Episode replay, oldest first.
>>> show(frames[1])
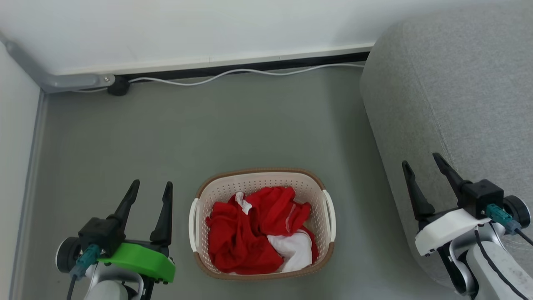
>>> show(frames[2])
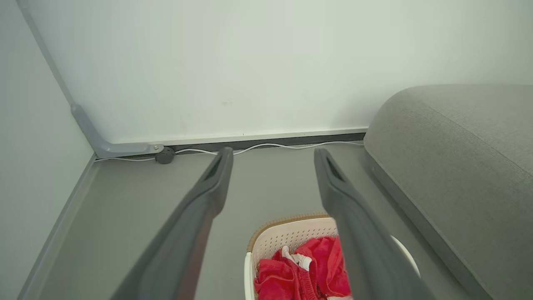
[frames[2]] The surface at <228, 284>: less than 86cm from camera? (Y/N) Y
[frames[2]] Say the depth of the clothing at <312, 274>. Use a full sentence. The range from the camera to the clothing at <312, 274> is 37.3cm.
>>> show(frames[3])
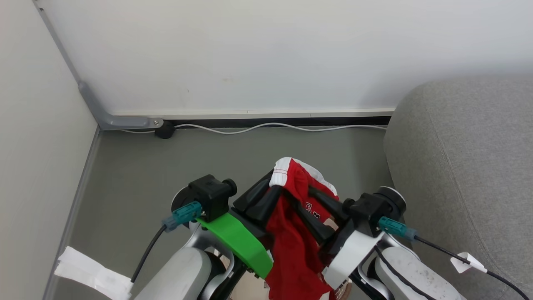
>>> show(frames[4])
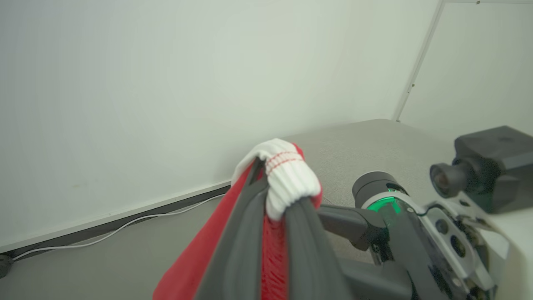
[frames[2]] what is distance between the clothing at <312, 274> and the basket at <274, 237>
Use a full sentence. The distance separating the clothing at <312, 274> and the basket at <274, 237> is roughly 9.5cm.
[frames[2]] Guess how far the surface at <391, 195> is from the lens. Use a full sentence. The surface at <391, 195> appears at a camera distance of 60.5cm.
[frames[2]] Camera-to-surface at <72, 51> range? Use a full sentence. The distance from the camera to the surface at <72, 51> is 44.5cm.
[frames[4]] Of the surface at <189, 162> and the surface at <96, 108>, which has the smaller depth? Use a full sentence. Out of the surface at <189, 162> and the surface at <96, 108>, closest to the camera is the surface at <96, 108>.
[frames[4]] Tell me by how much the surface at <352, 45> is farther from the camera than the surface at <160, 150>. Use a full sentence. Taking the surface at <160, 150> as the reference, the surface at <352, 45> is farther away by 25.2cm.
